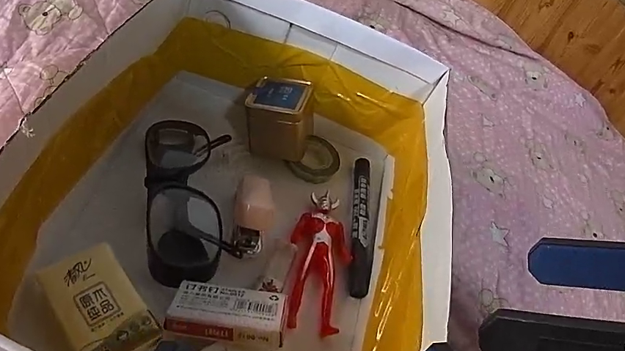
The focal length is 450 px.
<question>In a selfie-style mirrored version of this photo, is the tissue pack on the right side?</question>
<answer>Yes.</answer>
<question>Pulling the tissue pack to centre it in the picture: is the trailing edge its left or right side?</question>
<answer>Left.</answer>
